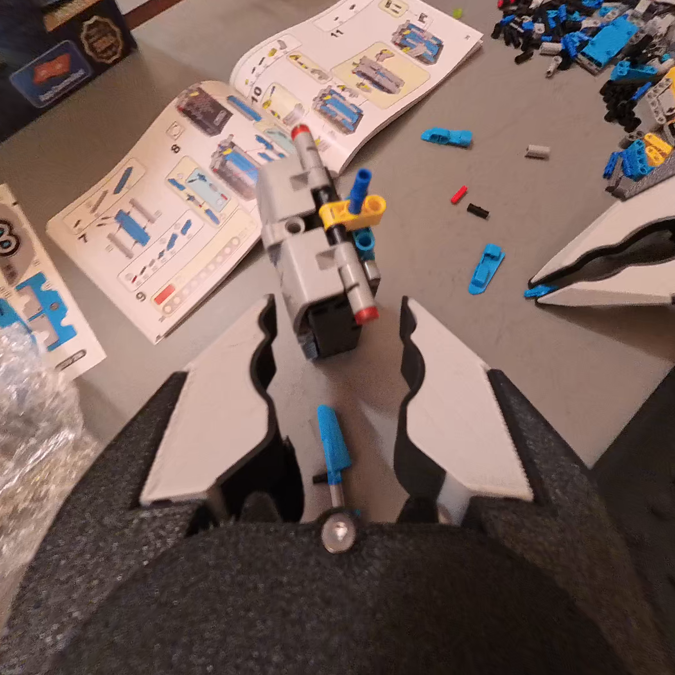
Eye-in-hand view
Please tell me the depth of the surface at (x=270, y=135) as seen from the camera. Measure in m. Just the number.
Answer:
0.229
Let me check the distance from the surface at (x=270, y=135) to the surface at (x=116, y=133). Measure in m. Just the number.
Answer:
0.131
What's the depth of the surface at (x=116, y=133) in this frame, in m? Just the number.
Answer:
0.253
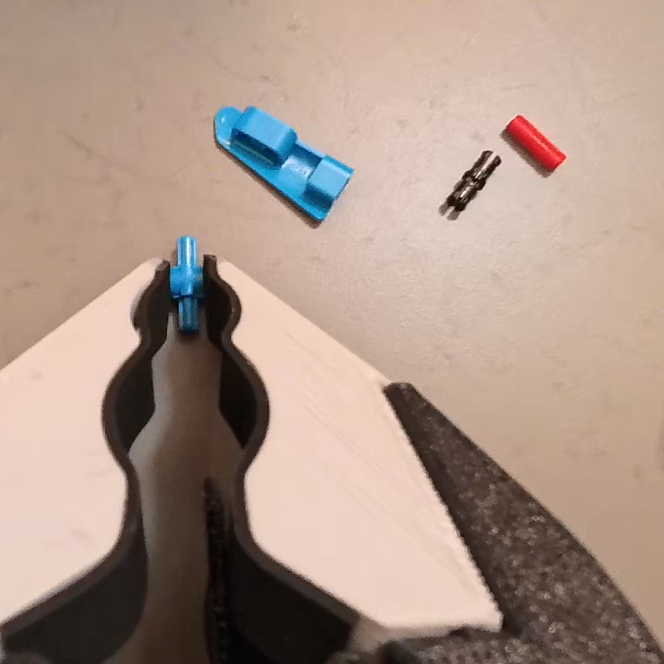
Please tell me the depth of the surface at (x=349, y=651) as seen from the camera. Measure in m. Just the number.
Answer:
0.067
Let me check the distance from the surface at (x=596, y=464) to the surface at (x=593, y=533). Measure in m. Just the number.
Answer:
0.015
What's the depth of the surface at (x=593, y=533) in this frame, in m? Just the number.
Answer:
0.154
